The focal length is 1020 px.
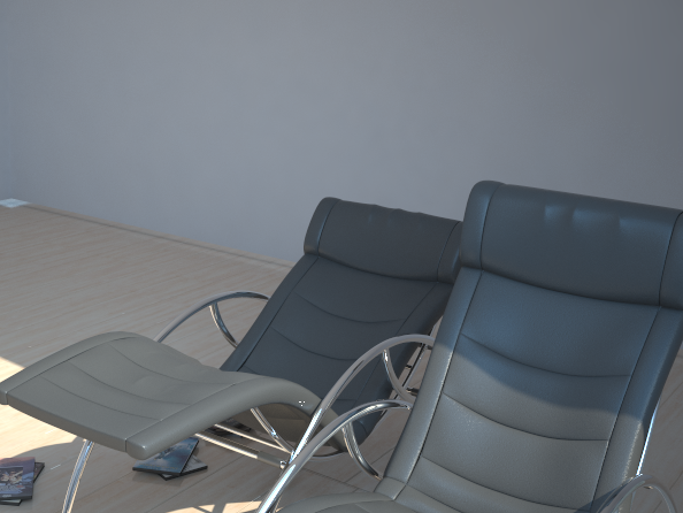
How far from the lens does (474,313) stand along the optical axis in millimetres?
3321

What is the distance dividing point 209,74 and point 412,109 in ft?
5.10

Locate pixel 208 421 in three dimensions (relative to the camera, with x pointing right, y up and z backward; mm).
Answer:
(-372, -460, -2859)

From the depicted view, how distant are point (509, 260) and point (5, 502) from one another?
1.99m

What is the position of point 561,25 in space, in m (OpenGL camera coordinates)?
(1.18, 1.24, -5.54)

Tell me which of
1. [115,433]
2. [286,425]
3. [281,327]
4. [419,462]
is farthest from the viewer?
[281,327]

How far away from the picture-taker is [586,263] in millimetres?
3213

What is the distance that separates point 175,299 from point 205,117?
1.52 meters

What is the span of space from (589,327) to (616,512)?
27.7 inches

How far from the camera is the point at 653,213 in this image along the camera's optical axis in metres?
3.14

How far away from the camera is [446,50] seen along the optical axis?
19.4ft

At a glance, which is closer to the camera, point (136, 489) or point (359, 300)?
point (136, 489)

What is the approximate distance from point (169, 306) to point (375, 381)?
2402 mm

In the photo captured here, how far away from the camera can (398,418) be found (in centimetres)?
461

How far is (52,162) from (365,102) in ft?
9.52

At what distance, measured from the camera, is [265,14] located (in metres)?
6.51

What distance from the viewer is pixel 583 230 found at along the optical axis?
321 centimetres

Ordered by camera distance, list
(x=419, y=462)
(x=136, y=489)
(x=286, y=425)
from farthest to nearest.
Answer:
(x=136, y=489) > (x=286, y=425) > (x=419, y=462)

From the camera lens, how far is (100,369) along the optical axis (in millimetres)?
3139

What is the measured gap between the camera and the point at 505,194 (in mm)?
3357

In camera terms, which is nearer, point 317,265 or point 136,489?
point 136,489

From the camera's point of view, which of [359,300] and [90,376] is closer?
[90,376]

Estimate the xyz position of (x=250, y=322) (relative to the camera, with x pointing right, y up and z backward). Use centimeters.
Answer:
(-51, -37, -571)
